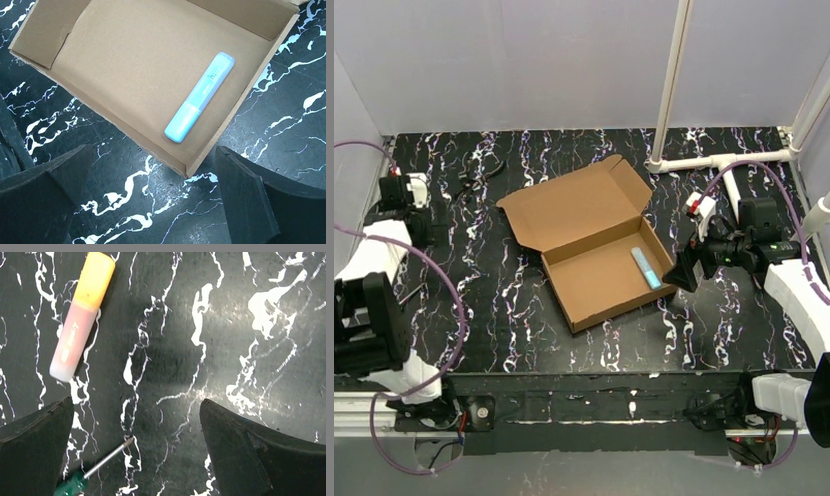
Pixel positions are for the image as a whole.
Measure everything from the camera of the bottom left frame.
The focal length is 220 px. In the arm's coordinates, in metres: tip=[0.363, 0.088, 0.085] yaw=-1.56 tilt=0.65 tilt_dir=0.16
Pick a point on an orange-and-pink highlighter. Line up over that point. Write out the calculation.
Orange-and-pink highlighter: pixel (82, 315)
Where the gripper would land: (144, 378)
Offset right in the picture ≈ -0.051 m
Offset up in the picture ≈ 0.059 m
Picture right, in the arm's axes = (cos(yaw), sin(yaw)) = (cos(-1.56), sin(-1.56)) = (0.011, -1.000)
Picture up, in the arm's axes = (-sin(yaw), cos(yaw)) = (1.000, 0.011)
Move = offset right × picture right + offset up × picture up = -0.051 × (0.011, -1.000) + 0.059 × (1.000, 0.011) = (0.058, 0.052) m
Target = tip + move = (0.363, 0.088) + (0.058, 0.052) = (0.421, 0.140) m
Length of the move = √(0.058² + 0.052²) = 0.078 m
Lined up to begin with (within 0.02 m)? 0.078 ≥ 0.02, so no
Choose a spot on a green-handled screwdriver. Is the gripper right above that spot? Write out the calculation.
Green-handled screwdriver: pixel (95, 468)
Where the gripper would land: (144, 378)
Offset right in the picture ≈ -0.052 m
Offset up in the picture ≈ -0.100 m
Picture right, in the arm's axes = (cos(yaw), sin(yaw)) = (cos(-1.56), sin(-1.56)) = (0.011, -1.000)
Picture up, in the arm's axes = (-sin(yaw), cos(yaw)) = (1.000, 0.011)
Move = offset right × picture right + offset up × picture up = -0.052 × (0.011, -1.000) + (-0.100) × (1.000, 0.011) = (-0.101, 0.051) m
Target = tip + move = (0.363, 0.088) + (-0.101, 0.051) = (0.262, 0.139) m
Length of the move = √((-0.101)² + 0.051²) = 0.113 m
Lined up (within 0.02 m)? 0.113 ≥ 0.02, so no
